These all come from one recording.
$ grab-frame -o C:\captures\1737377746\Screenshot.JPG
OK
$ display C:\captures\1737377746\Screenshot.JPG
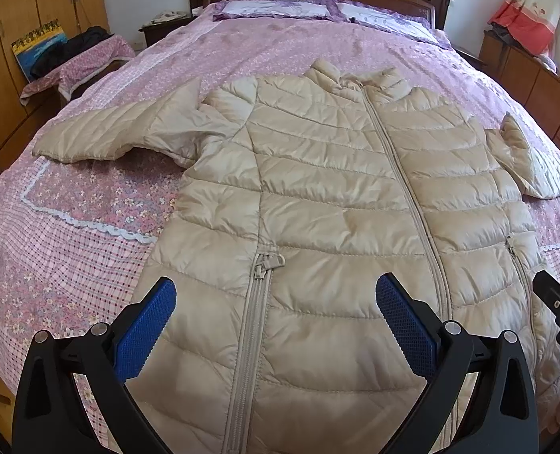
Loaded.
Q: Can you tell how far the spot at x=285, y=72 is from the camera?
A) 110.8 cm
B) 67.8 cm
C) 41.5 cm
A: C
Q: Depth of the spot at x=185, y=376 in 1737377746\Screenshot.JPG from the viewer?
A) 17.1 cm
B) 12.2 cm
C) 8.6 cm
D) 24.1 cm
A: B
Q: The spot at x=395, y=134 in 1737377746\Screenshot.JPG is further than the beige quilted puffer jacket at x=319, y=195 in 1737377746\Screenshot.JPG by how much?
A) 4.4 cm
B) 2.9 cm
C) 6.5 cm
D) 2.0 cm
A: C
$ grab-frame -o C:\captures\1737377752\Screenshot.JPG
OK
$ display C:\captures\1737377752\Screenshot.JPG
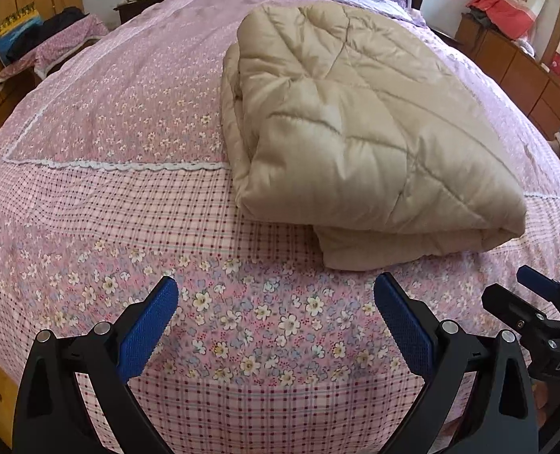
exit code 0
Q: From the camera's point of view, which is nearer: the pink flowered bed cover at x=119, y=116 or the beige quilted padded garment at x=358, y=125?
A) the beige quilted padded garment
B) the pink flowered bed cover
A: A
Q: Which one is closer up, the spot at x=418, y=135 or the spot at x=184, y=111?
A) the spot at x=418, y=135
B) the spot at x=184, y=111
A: A
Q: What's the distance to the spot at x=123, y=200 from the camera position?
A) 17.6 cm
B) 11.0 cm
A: A
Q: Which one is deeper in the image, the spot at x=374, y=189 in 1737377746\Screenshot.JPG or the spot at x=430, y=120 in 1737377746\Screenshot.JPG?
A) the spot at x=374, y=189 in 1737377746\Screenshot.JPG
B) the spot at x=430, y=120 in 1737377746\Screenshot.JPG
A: B
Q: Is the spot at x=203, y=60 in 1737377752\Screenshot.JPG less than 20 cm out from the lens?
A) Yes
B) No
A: B
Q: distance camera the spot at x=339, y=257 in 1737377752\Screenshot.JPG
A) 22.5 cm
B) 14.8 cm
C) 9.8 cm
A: B
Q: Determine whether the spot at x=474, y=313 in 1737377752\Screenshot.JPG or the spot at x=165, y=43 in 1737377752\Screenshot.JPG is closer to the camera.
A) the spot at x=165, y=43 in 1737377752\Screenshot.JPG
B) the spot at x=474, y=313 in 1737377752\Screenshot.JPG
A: B
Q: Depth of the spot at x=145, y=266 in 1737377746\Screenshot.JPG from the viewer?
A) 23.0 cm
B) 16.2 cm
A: B
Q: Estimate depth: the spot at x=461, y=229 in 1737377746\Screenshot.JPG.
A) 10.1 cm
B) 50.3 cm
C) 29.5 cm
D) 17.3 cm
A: D
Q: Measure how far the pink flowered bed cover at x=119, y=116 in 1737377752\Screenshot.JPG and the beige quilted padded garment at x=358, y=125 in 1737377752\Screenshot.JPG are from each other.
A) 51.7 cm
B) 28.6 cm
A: B
